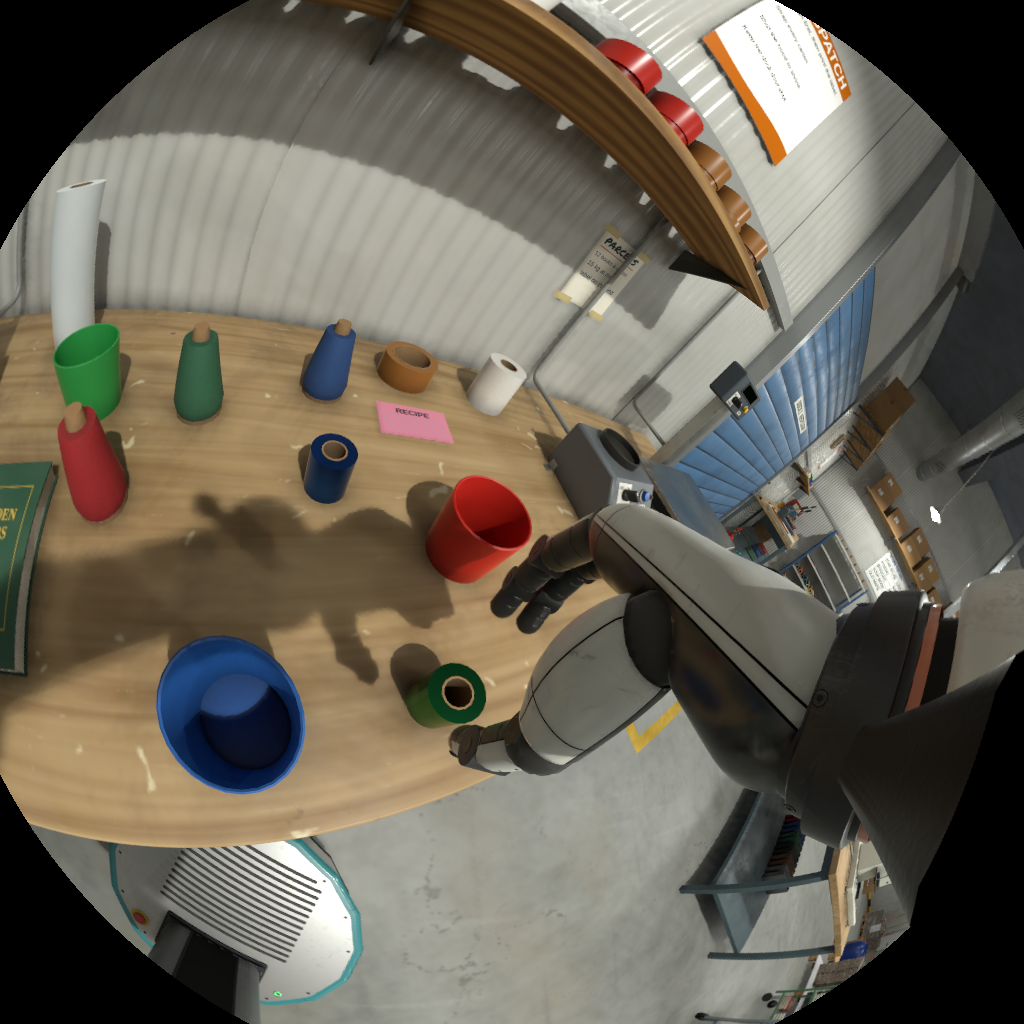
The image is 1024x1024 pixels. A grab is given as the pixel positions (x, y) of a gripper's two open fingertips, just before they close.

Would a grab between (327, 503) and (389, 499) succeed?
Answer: No

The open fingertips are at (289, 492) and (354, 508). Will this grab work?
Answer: No

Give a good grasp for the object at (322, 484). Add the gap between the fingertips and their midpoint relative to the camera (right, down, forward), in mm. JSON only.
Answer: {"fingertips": [[299, 461], [359, 478]], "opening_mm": 74, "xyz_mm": [-204, -47, 349]}

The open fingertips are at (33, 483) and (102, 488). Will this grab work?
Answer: No

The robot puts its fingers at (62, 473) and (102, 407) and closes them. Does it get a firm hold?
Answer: Yes

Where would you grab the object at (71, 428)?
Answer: [[47, 462], [115, 421]]

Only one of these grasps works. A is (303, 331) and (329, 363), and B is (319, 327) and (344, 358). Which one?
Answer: B

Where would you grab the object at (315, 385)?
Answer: [[315, 335], [361, 350]]

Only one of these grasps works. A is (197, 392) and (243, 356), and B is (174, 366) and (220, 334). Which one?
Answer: B

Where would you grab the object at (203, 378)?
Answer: [[172, 356], [227, 351]]

